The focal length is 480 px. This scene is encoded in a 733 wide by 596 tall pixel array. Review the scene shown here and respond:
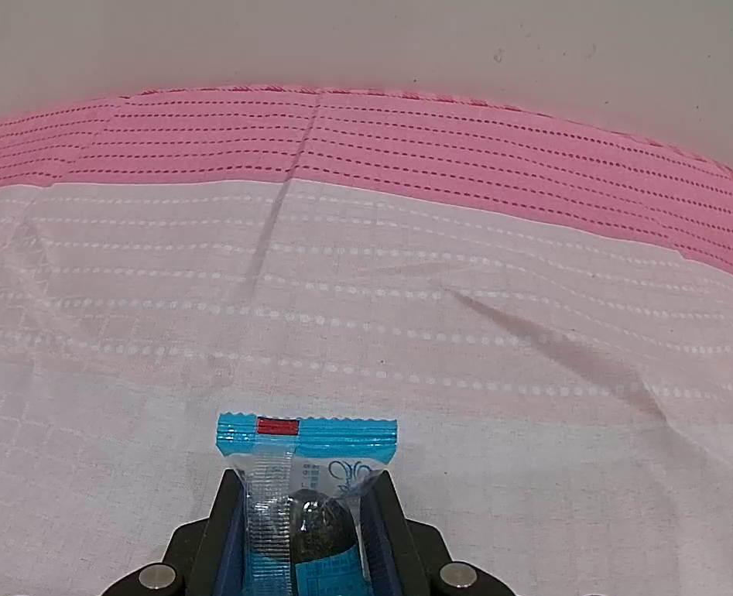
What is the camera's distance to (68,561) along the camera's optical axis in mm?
96

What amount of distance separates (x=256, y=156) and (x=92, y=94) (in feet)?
0.688

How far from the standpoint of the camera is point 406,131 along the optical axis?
29.9 centimetres

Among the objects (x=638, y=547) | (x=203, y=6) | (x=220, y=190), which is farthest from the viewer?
(x=203, y=6)

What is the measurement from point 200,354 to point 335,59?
272 millimetres

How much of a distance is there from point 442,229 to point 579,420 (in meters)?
0.109

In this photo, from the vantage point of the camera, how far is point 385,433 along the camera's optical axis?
115 mm

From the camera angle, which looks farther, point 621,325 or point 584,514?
point 621,325

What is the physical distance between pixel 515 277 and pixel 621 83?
260 mm

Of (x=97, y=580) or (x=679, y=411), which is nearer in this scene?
(x=97, y=580)

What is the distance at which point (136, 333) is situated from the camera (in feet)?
0.517

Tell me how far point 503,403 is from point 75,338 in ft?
0.506

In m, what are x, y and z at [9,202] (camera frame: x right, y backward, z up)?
(-0.208, -0.224, 0.066)

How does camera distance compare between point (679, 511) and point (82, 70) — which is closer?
point (679, 511)

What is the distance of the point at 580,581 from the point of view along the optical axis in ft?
0.351

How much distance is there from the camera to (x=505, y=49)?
0.321 m

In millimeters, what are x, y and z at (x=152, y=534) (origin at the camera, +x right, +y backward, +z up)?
(-56, -106, -62)

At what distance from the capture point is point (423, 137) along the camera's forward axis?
11.62 inches

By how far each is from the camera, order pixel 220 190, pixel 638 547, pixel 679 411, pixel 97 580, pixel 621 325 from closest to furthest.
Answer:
pixel 97 580 < pixel 638 547 < pixel 679 411 < pixel 621 325 < pixel 220 190

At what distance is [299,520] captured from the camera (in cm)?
9.6

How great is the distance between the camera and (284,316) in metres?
0.169

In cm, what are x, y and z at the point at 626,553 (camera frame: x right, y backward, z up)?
(8.1, -11.3, -7.2)

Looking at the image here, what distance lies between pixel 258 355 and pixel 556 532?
110 millimetres
